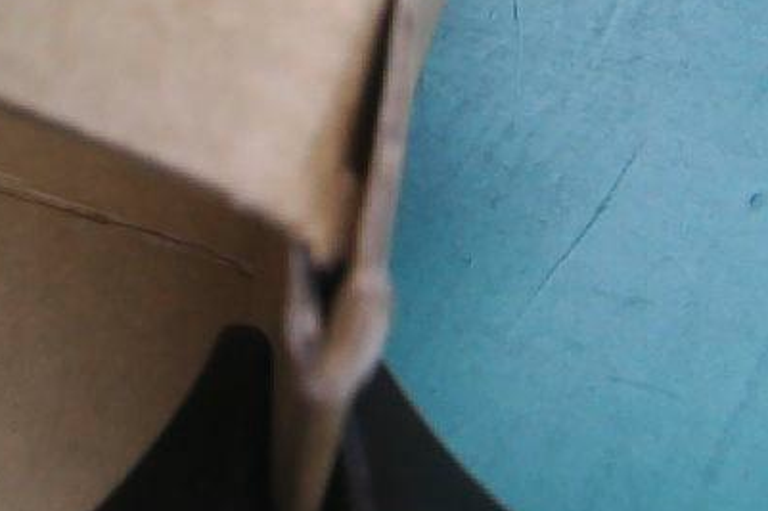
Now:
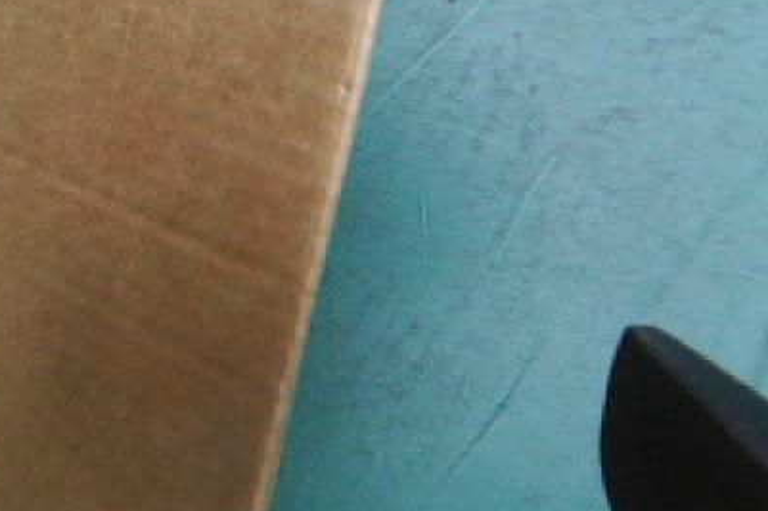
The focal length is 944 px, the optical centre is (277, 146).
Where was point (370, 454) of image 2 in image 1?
[466, 261]
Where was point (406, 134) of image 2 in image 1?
out of view
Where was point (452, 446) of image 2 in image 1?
[551, 251]
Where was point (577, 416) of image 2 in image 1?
[680, 215]
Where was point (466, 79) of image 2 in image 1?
out of view
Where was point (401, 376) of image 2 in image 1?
[497, 181]
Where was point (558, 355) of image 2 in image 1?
[660, 153]
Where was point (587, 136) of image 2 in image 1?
out of view
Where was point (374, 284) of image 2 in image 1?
[467, 88]
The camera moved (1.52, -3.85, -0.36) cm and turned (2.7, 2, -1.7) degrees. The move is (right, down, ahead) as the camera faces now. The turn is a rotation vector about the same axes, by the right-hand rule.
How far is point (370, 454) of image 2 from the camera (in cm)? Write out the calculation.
Same point in image 1: (466, 261)
Lens distortion: small
With the camera's turn undone = (466, 261) rotated by (-2.7, -2, 1.7) degrees = (429, 311)
Parallax in y = 311 - 454 = -143 px
Pixels from centre = 311 - 146 = 165 px
Depth = (focal length * move down - pixels from centre * move ahead) / parallax = (944 * (-3.85) - 165 * (-0.36)) / (-143) = (-3634.4 - (-59.4)) / (-143) = -3575 / (-143) = 25.0 cm
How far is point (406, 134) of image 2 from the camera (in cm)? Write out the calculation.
Same point in image 1: out of view, so can't triangulate
Depth by eye: about 24.8 cm
